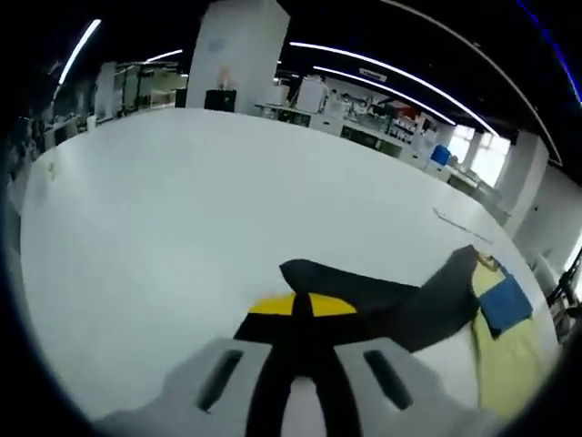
1. From where this photo was taken, how far away is the white bench at (182, 201) (centimetres)? Reply in plain English.
I'd say 24 cm.
2. Need the camera-distance difference: the spot at (393, 86) minus the spot at (183, 262). I need it in centimetres. Reply in plain English.
That's about 467 cm.
3. How far away from the viewer does the spot at (348, 81) sit (centimetres)? Reply in plain English.
That's 514 cm.
4. Which has more distance from the camera: the spot at (281, 61) or the spot at (396, 217)? Reply in plain English.
My answer is the spot at (281, 61).
5. please estimate depth for the spot at (171, 292)
I need it in centimetres. Reply in plain English.
The spot at (171, 292) sits about 13 cm away.
6. How long would a straight line from the spot at (183, 262) to the white bench at (182, 201) be (centimetres)? Reply in plain English.
roughly 11 cm
7. What's the camera depth reading for the spot at (239, 86) (centimetres)? Reply in plain English.
It's roughly 206 cm from the lens.
